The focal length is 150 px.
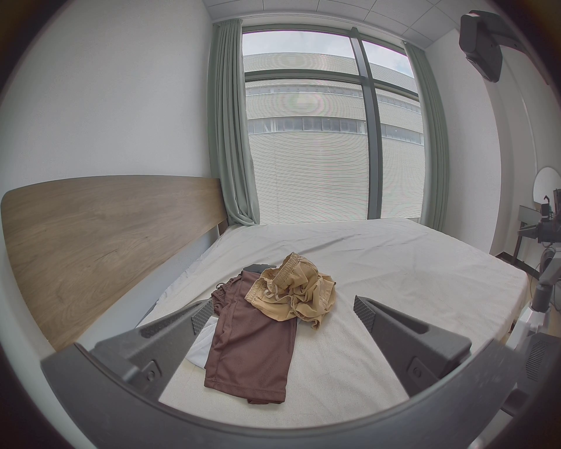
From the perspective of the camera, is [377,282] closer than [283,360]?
No

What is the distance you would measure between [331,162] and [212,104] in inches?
52.21

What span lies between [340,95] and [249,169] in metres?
1.322

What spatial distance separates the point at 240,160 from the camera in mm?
1293

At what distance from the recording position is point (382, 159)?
1.357m

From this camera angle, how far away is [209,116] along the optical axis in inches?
45.82

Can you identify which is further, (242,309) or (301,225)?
(301,225)

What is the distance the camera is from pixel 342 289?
526 mm

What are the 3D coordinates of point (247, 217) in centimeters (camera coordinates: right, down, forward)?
(-31.5, -7.2, 146.5)

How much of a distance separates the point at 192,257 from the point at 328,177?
1.431 meters

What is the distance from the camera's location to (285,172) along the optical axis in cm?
147.8

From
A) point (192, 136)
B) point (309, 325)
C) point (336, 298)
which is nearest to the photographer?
point (309, 325)

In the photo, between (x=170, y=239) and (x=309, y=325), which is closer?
(x=309, y=325)

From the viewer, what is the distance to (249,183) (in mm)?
1369

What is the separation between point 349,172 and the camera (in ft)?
4.962

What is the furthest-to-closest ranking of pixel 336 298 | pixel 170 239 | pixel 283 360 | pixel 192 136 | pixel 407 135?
pixel 407 135
pixel 192 136
pixel 170 239
pixel 336 298
pixel 283 360

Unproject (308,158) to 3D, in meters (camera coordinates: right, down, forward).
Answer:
(0.298, -0.670, 1.454)

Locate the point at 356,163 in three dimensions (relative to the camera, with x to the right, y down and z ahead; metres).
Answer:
(0.846, -0.669, 1.490)

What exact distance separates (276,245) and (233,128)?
3.645 feet

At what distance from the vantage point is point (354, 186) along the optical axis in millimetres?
1551

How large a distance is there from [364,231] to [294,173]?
862 mm

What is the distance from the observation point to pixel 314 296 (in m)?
0.393

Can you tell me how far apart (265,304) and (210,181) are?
1.076 m
